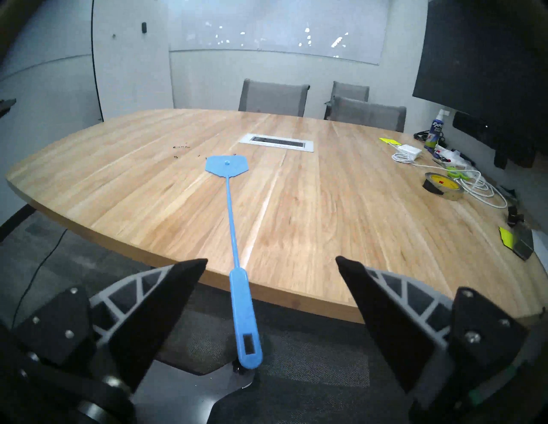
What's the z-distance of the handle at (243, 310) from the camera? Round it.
~21 centimeters
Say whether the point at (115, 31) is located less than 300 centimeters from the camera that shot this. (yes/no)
Yes
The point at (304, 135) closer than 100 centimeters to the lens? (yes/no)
Yes
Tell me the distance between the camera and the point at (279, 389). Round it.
~69 centimeters
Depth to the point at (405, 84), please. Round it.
~235 centimeters
